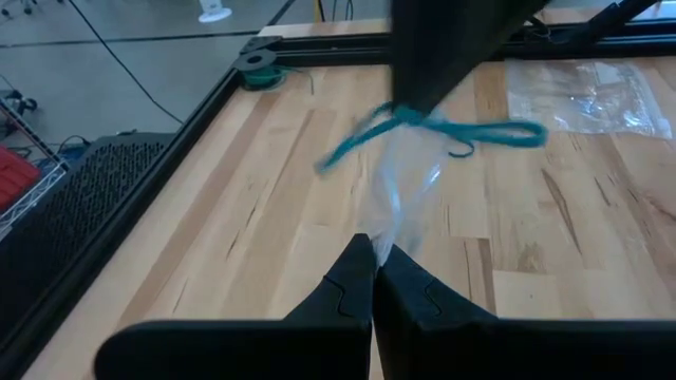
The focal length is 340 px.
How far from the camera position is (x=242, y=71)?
20.66 inches

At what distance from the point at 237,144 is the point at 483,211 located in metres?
0.310

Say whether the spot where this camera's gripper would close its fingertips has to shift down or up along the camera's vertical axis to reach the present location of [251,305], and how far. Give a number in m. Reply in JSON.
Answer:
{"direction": "down", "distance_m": 0.075}

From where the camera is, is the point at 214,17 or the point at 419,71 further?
the point at 214,17

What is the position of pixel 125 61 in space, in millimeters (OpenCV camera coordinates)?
(-1740, -1065, 2734)

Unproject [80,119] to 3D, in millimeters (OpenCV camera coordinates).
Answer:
(-1661, -472, 2163)

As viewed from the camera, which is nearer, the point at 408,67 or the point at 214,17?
the point at 408,67

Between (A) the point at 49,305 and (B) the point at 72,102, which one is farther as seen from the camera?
(B) the point at 72,102

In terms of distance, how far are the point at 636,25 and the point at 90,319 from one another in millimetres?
745

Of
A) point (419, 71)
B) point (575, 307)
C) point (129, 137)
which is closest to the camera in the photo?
point (419, 71)

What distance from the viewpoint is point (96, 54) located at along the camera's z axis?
115.26 inches

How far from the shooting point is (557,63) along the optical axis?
47.7 centimetres

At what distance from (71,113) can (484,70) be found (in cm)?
268.0

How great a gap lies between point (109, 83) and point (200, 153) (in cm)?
265.0

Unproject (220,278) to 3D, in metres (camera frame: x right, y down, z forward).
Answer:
(-0.110, 0.077, 0.310)

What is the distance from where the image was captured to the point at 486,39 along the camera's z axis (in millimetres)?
119

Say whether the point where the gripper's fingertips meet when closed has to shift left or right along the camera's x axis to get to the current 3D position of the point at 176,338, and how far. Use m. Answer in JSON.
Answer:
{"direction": "left", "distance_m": 0.027}

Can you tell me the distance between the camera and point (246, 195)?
1.245 feet

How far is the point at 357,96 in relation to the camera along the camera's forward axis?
0.488 m

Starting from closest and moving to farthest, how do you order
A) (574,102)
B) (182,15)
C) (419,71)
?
(419,71) → (574,102) → (182,15)

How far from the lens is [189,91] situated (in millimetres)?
2234

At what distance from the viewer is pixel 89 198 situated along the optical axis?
64.9 cm

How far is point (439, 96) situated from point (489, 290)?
0.638ft

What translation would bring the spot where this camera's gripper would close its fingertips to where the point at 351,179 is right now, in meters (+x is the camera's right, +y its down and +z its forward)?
(0.001, -0.034, 0.264)

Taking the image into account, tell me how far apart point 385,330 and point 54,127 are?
9.135ft

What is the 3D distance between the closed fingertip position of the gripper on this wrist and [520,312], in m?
0.202

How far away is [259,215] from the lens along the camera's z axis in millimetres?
357
